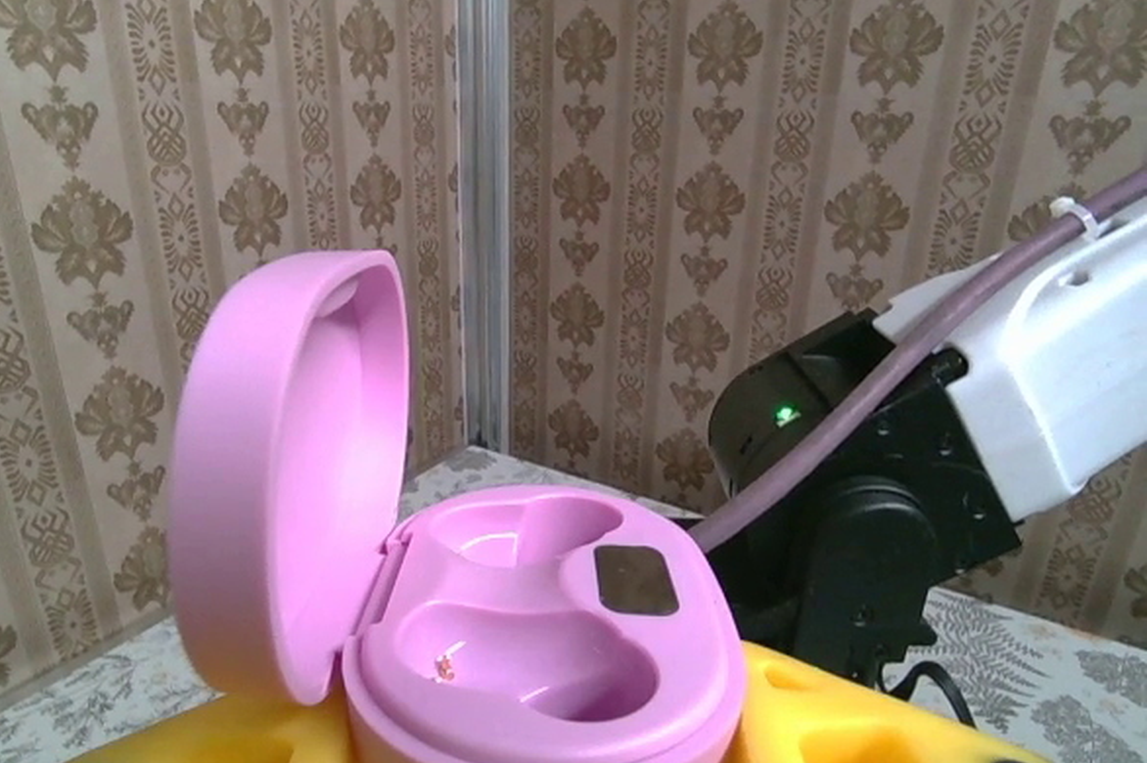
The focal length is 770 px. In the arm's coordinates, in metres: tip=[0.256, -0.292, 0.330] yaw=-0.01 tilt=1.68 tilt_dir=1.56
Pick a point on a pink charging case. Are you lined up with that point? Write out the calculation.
Pink charging case: at (541, 660)
Where the gripper would land if lowered vertically: (541, 685)
Offset right in the image ≈ 0.000 m
Offset up in the image ≈ -0.012 m, after correcting for the viewing angle (in raw pixels, the point is above the landing spot)
Image right, in the arm's axes = (cos(yaw), sin(yaw)) = (cos(-0.01), sin(-0.01)) = (1.000, -0.010)
Image up, in the arm's axes = (-sin(yaw), cos(yaw)) = (0.010, 1.000)
Move = offset right × image right + offset up × image up = 0.000 × (1.000, -0.010) + (-0.012) × (0.010, 1.000) = (0.000, -0.012) m
New position = tip + move = (0.256, -0.292) + (0.000, -0.012) = (0.256, -0.304) m
Length of the move = √(0.000² + (-0.012)²) = 0.012 m
Lined up (within 0.02 m)? 0.012 < 0.02, so yes
